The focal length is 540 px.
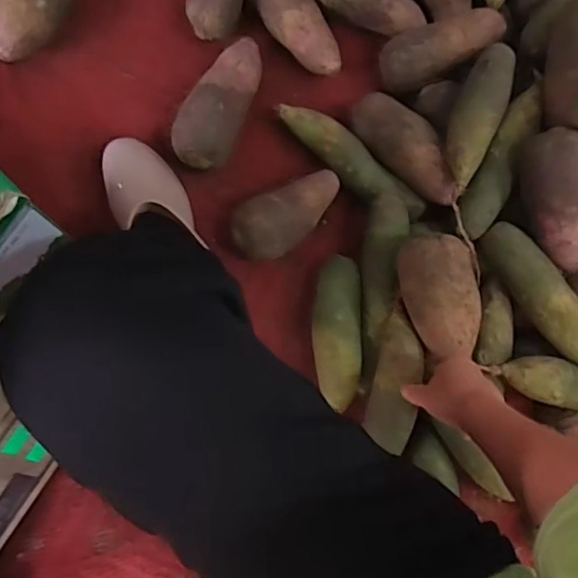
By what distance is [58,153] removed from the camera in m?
0.696

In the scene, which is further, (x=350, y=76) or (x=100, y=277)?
(x=350, y=76)

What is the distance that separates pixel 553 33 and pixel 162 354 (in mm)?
663

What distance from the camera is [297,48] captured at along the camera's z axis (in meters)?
0.697

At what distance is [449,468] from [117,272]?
555 mm

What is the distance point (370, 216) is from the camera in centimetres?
68.3

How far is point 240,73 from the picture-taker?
0.661 m

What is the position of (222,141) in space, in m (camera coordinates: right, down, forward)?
(-0.079, -0.176, 0.650)

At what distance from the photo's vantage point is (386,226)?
2.143 ft

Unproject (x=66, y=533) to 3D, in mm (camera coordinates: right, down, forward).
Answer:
(-267, 293, 631)

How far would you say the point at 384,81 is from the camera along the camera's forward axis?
0.728m

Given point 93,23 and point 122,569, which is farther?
point 93,23

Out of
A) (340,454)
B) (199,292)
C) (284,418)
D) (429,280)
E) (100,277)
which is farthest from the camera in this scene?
(429,280)

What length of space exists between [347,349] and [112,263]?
431 millimetres

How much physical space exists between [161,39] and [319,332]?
42.8 cm

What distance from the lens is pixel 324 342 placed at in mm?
656

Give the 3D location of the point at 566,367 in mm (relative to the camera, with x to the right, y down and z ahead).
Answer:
(340, 97, 654)

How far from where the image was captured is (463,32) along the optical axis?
0.687 meters

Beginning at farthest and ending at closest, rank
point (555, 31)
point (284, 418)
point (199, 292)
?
point (555, 31) > point (284, 418) > point (199, 292)

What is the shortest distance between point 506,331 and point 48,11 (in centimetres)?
67.1

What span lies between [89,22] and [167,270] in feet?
1.947

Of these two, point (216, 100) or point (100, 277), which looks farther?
point (216, 100)

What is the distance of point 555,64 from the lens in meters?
0.654
